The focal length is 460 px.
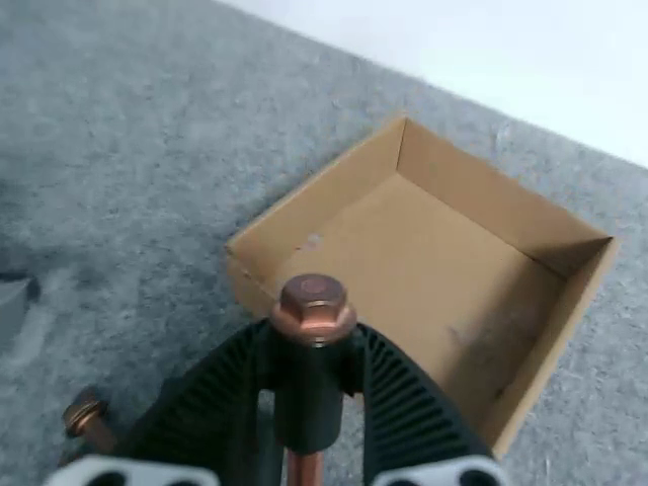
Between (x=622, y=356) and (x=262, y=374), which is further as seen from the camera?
(x=622, y=356)

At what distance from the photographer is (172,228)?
299 millimetres

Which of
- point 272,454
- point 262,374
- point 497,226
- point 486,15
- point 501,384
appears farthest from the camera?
point 486,15

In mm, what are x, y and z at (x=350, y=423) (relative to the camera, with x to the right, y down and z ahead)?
(7, 92, 234)

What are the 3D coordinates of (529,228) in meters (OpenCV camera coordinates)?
(0.127, -0.010, 0.303)

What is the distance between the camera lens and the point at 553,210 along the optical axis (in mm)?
284

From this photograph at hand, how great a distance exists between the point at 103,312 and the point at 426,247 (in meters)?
0.20

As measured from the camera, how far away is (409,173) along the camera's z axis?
34.4cm

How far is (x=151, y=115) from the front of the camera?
1.200 ft

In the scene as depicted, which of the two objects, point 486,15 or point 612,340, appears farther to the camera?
point 486,15

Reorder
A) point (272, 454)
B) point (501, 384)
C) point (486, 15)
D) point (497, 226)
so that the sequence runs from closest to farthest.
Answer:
1. point (272, 454)
2. point (501, 384)
3. point (497, 226)
4. point (486, 15)

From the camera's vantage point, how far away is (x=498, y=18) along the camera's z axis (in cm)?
38.4

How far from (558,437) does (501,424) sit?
0.06 m

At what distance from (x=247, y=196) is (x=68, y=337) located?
14.0cm

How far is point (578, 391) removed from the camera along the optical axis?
26.1 cm

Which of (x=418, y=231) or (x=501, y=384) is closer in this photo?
(x=501, y=384)

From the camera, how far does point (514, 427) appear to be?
0.20m

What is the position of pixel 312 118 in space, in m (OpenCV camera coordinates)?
(-0.021, -0.106, 0.387)

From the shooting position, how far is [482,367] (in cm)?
26.3

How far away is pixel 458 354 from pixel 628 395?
0.10 metres

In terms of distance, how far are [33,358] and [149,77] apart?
0.26 meters

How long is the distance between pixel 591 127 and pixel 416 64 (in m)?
0.17

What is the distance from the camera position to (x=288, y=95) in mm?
403
